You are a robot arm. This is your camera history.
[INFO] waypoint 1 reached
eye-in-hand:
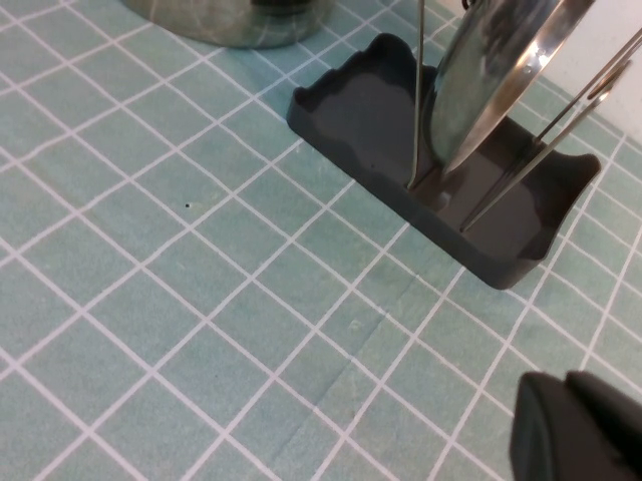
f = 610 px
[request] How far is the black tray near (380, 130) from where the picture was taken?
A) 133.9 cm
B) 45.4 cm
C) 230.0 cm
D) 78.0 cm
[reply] B
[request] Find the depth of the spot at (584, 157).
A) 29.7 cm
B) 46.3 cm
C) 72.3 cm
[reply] B
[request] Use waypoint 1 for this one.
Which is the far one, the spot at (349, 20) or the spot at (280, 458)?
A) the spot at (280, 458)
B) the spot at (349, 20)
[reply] B
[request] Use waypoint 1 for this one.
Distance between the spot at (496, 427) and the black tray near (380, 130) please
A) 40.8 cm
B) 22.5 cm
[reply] B
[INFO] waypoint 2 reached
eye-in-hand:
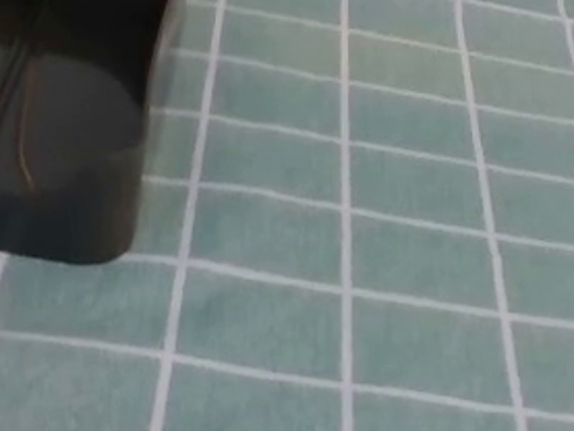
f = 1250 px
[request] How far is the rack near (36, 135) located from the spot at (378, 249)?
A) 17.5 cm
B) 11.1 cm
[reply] B
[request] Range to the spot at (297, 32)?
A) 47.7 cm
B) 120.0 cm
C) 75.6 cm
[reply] A
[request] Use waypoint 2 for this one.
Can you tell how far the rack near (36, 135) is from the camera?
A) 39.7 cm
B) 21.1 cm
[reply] A
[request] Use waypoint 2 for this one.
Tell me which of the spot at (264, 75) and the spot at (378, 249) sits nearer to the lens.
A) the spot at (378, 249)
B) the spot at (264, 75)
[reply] A
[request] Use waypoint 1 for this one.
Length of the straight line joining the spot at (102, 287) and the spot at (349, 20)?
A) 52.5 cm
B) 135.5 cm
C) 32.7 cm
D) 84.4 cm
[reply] C
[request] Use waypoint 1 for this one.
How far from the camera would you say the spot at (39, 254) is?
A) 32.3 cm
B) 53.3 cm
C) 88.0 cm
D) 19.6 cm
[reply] A
